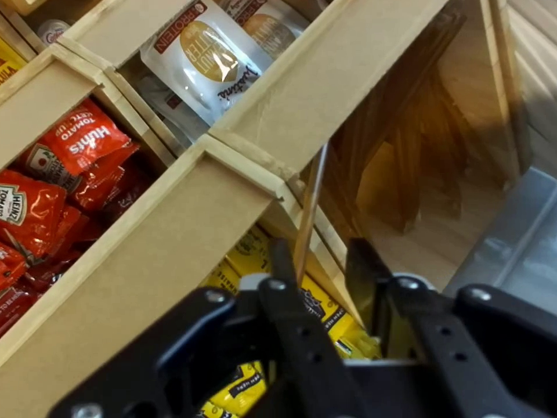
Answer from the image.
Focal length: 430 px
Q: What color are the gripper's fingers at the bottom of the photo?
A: Black
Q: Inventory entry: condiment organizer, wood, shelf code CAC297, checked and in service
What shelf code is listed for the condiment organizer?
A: CAC297
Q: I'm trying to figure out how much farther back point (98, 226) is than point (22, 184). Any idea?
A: 42 millimetres.
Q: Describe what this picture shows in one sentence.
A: A black gripper is positioned over a wooden organizer whose compartments hold condiment packets and thin wooden sticks.
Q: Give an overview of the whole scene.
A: A light wooden organizer is divided into compartments holding red ketchup packets, yellow packets, white and gold packets, and thin wooden sticks. A black gripper reaches in from the bottom, with a wooden stick near its fingers. A gray object sits at the right edge.
